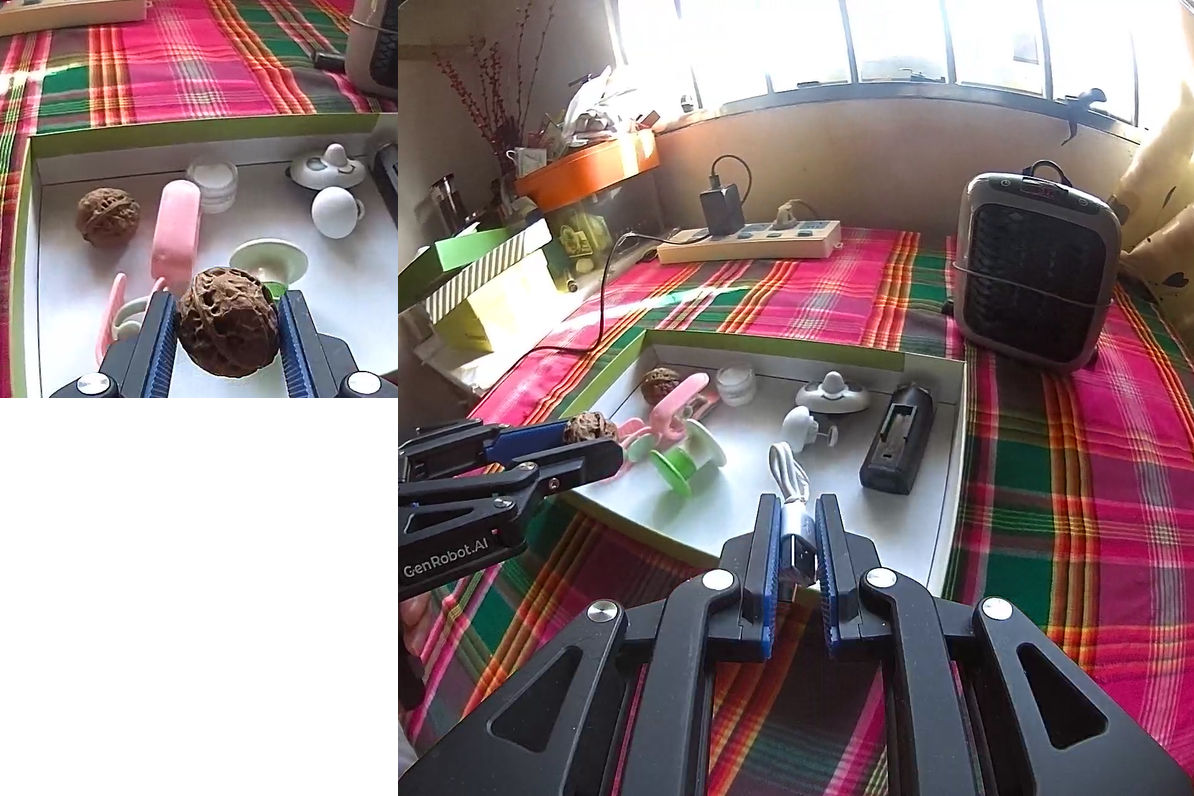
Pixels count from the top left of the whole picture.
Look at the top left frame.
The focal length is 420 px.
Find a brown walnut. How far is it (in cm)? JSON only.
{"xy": [227, 330], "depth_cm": 10.3}
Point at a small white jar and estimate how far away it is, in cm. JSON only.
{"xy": [214, 181], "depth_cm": 20.7}
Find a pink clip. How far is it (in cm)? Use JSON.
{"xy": [176, 231], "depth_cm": 17.6}
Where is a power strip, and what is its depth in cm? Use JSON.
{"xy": [22, 11], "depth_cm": 32.7}
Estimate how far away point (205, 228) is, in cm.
20.8
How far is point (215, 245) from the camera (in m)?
0.20
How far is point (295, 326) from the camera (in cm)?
10.0
